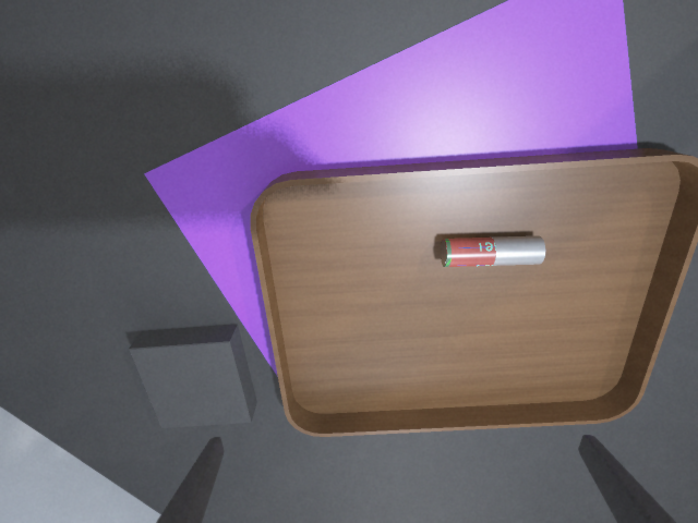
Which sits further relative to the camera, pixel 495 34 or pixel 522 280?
pixel 522 280

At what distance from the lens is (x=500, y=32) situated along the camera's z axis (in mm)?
231

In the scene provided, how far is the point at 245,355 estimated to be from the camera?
1.105ft

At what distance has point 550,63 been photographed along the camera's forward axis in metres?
0.24

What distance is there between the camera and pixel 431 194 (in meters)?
0.27

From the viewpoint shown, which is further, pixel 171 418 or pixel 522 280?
pixel 171 418

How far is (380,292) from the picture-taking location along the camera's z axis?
1.002 feet

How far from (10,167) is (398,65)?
0.904ft

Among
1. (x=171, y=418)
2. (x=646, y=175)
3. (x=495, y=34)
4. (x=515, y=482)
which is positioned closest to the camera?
(x=495, y=34)

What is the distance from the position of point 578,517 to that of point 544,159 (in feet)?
1.42

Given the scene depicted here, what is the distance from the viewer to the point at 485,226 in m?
0.28

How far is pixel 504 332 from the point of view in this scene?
0.32 meters

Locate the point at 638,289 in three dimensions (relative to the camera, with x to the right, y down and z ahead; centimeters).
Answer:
(23.3, 2.2, 30.5)

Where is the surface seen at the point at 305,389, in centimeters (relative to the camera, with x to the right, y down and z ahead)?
(-4.0, 11.8, 34.9)

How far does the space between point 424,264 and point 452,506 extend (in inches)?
12.24

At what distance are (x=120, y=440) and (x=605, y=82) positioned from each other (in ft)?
1.68

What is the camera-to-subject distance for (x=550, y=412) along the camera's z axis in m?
0.35

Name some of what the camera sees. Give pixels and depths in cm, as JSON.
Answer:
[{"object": "battery", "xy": [492, 251], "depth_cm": 26.8}, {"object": "tray", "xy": [473, 326], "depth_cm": 32.0}]
